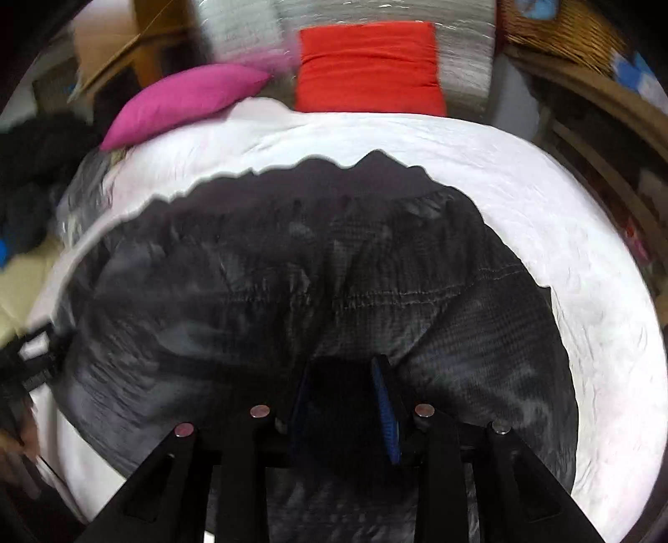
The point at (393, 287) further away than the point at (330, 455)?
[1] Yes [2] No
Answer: 1
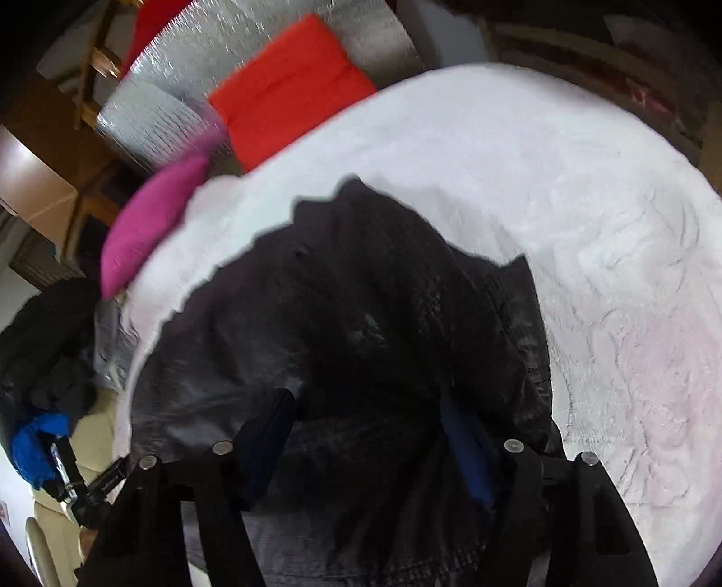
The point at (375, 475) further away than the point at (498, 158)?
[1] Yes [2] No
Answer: 2
